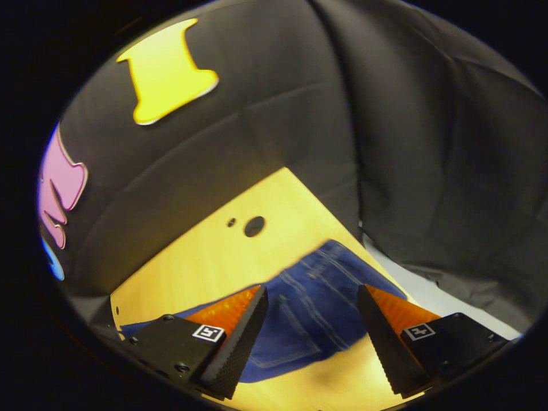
depth of the table at <215, 257>: 0.305 m
farther one between pixel <456, 250> and pixel <348, 327>: Pixel <456, 250>
measured depth of the jeans at <312, 308>: 0.163 m
pixel <211, 262> distance from viewpoint: 0.299 m
